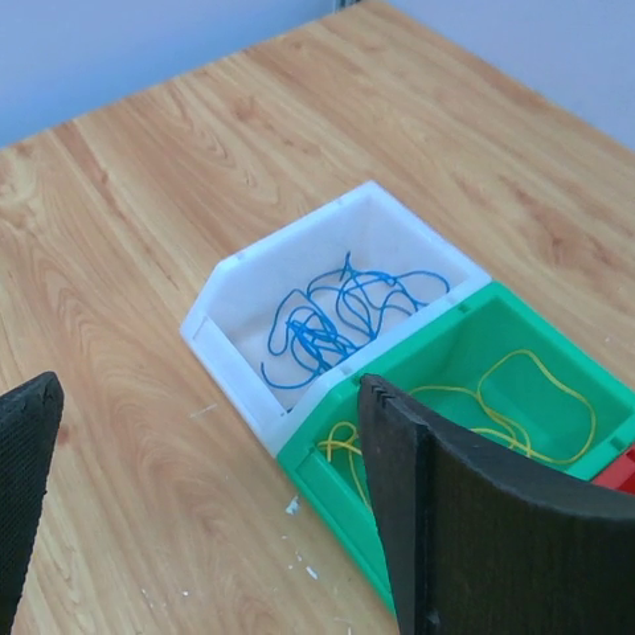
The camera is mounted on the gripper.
> right or left: where does the green plastic bin @ (488, 327) have to go to get to the white bin @ (364, 225)?
Left
> Is the gripper's fingertip position past the green plastic bin @ (488, 327) after moving 20 centimeters forward? (Y/N)
Y
> moving the gripper 12 centimeters forward: do the fingertips end up past the white bin @ (364, 225)? (Y/N)
N
> With respect to the green plastic bin @ (488, 327), does the white bin @ (364, 225) appear down or up in the frame?
Up
